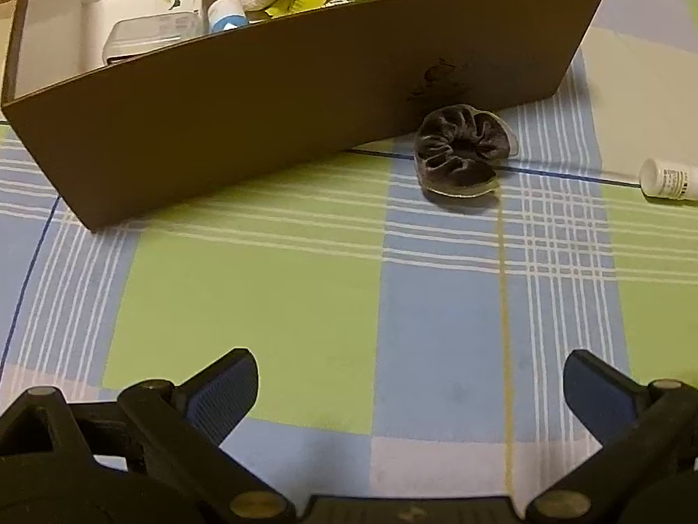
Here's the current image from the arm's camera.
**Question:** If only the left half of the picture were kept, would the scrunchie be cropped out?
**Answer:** yes

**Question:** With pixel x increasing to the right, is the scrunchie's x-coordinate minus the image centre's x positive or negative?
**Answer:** positive

